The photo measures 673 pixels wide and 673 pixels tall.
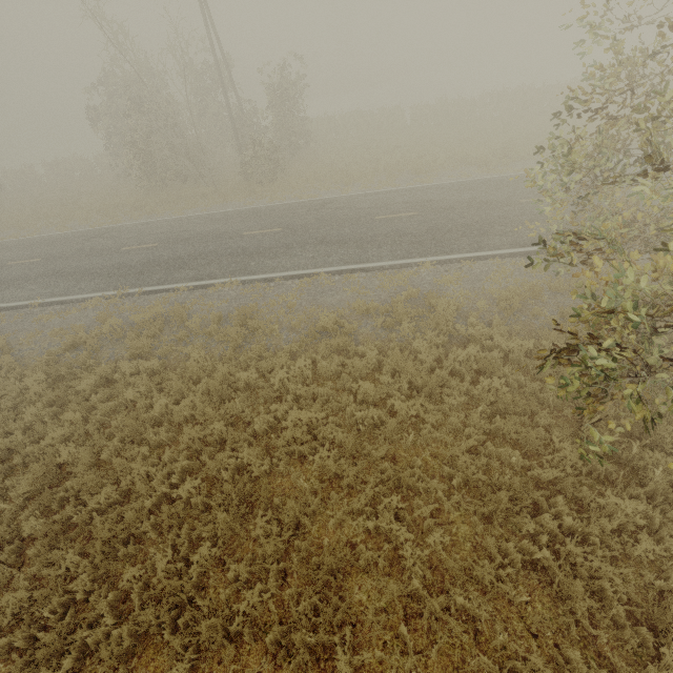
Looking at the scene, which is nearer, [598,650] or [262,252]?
[598,650]

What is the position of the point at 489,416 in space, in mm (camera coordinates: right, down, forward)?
(3265, 1716, 7180)

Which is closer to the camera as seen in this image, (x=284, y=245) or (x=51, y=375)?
(x=51, y=375)

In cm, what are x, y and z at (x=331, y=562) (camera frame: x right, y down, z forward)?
(-7, 349, 520)

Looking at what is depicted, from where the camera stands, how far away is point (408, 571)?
16.2ft

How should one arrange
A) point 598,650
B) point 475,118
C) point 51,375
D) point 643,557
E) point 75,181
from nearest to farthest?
point 598,650 → point 643,557 → point 51,375 → point 475,118 → point 75,181

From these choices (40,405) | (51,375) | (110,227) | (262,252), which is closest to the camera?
(40,405)

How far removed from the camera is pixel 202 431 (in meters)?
7.27

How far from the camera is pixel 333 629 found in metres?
4.94

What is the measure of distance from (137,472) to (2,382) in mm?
6318

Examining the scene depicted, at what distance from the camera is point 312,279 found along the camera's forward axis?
11758 millimetres

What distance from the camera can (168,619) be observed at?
5.14 meters

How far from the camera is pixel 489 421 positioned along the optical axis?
258 inches

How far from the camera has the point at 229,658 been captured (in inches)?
189

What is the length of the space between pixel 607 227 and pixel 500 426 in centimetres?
393

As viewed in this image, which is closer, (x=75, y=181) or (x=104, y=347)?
(x=104, y=347)

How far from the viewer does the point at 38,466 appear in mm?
6984

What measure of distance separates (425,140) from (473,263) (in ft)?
53.5
